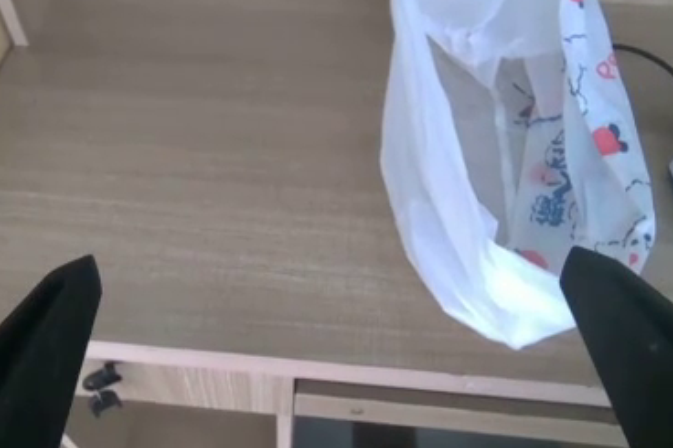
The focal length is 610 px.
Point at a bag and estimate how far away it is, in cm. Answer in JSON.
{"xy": [514, 141], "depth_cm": 54.1}
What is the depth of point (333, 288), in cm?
46.2
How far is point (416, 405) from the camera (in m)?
0.52
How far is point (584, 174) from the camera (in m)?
0.46
